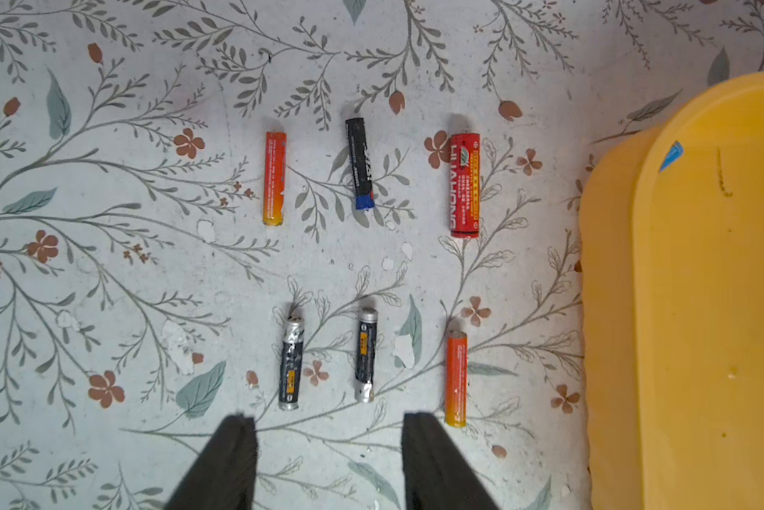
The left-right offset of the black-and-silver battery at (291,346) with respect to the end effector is 1.0in left.
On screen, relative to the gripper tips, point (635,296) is higher.
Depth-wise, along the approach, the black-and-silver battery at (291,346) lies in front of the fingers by 3.7in.
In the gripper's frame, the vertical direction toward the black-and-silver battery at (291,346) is down.
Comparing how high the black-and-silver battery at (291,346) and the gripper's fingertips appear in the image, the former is higher.
